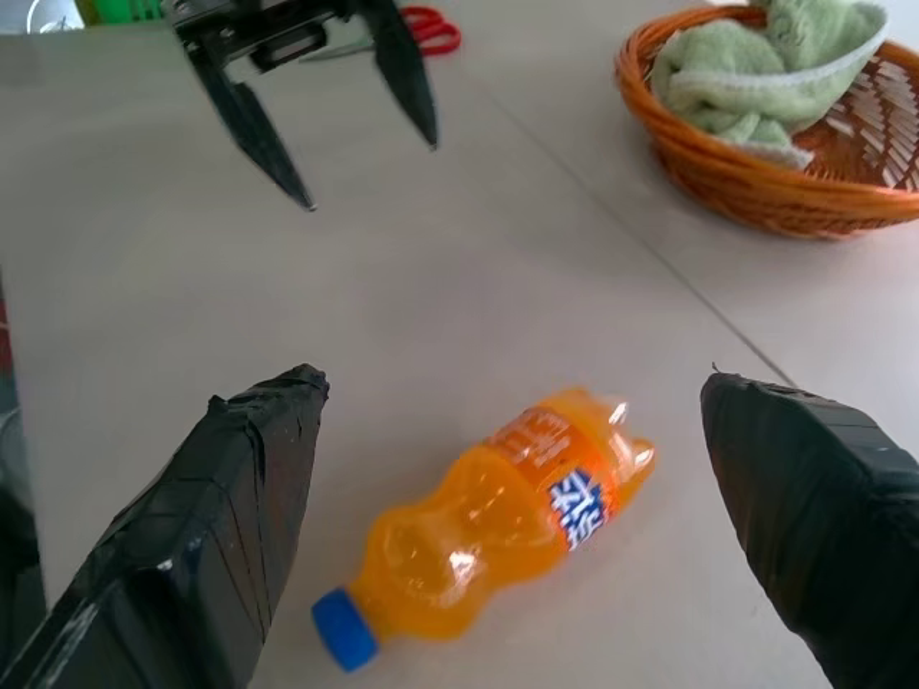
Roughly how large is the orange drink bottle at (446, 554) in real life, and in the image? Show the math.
Physical span ≈ 14.2 cm
Edge pixels: (325, 642), (622, 428)
Span in pixels = √((622 - 325)² + (642 - 428)²) = 366 px
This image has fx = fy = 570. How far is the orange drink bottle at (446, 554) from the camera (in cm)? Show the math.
Distance from the camera = focal length × physical span / span in pixels = 570 × 14.2 / 366 = 22.1 cm
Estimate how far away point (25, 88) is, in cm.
46.0
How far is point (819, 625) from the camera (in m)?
0.070
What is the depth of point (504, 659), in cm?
23.0
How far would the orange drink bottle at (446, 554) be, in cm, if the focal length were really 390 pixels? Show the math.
Distance from the camera = focal length × physical span / span in pixels = 390 × 14.2 / 366 = 15.1 cm
